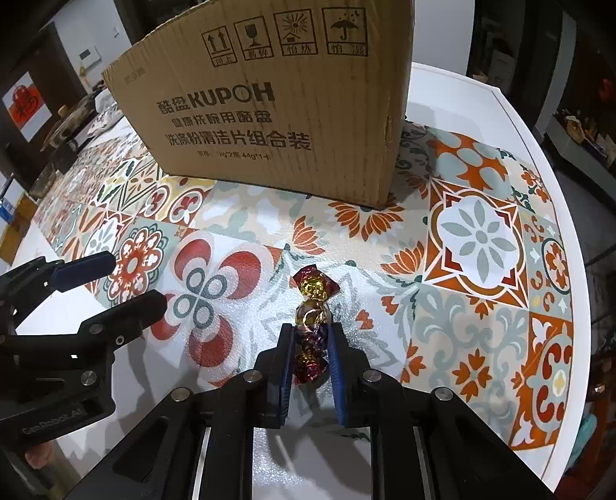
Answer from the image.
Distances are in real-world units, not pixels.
Question: how far away is the point at (491, 198) from the point at (337, 376)
Reply in plain English.
Answer: The Euclidean distance from the point at (337, 376) to the point at (491, 198) measures 19.0 centimeters.

Question: How far is the point at (483, 217) to the point at (250, 208)? Reply in plain English.
Answer: Going straight from the point at (483, 217) to the point at (250, 208) covers 18.3 centimeters.

Question: Compare the point at (337, 376) with the point at (314, 320): which one is closer to the camera? Reply in plain English.
Answer: In this photo, of the point at (337, 376) and the point at (314, 320), the one closer to the camera is the point at (337, 376).

Question: How far is the point at (250, 208) from me, looking through this camera? Reply in plain English.
Answer: In camera coordinates, the point at (250, 208) has a depth of 18.2 centimeters.

Question: What's the z-distance of the point at (483, 217) from the camera? Reply in plain English.
Answer: The depth of the point at (483, 217) is 15.0 centimeters.

Question: the depth at the point at (393, 387)? Reply in plain English.
Answer: The camera is separated from the point at (393, 387) by 6.4 centimeters.

